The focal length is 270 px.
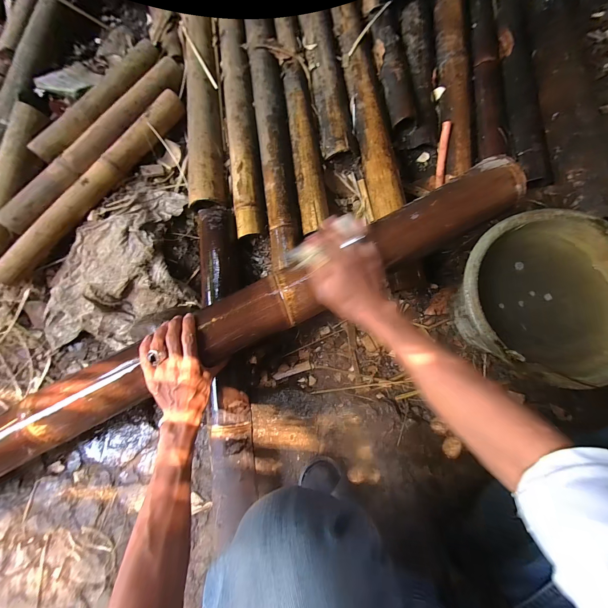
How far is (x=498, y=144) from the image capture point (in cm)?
63.7

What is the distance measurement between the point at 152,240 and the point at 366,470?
2.118ft

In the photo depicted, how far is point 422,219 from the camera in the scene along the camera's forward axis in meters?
0.438

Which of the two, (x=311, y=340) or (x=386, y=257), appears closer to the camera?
(x=386, y=257)

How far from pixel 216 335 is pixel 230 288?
0.156 m

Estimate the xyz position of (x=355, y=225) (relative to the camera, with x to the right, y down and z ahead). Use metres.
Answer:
(0.083, -0.127, 0.432)

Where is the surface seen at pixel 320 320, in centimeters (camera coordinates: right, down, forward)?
(3.9, 3.7, 61.9)

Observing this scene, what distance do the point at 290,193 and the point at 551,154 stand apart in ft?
2.003

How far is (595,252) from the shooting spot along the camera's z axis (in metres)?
0.465

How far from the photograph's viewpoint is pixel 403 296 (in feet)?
2.037

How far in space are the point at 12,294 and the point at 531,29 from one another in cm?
142.4

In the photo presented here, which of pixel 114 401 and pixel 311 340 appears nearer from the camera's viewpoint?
pixel 114 401

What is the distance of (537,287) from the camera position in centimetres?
48.0

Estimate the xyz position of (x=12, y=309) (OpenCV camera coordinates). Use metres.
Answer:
(-0.702, 0.013, 0.651)

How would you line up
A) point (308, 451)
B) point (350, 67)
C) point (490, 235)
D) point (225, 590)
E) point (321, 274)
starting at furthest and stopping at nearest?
point (350, 67) → point (308, 451) → point (490, 235) → point (321, 274) → point (225, 590)

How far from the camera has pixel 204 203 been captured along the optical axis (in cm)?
60.7

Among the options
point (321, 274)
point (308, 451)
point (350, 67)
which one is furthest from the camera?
point (350, 67)

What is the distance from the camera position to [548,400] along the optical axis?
1.828ft

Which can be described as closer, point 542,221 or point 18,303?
point 542,221

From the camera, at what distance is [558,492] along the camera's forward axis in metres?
0.208

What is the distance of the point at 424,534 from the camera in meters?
0.471

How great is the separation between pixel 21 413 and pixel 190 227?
0.447 metres

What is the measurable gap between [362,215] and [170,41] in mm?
648
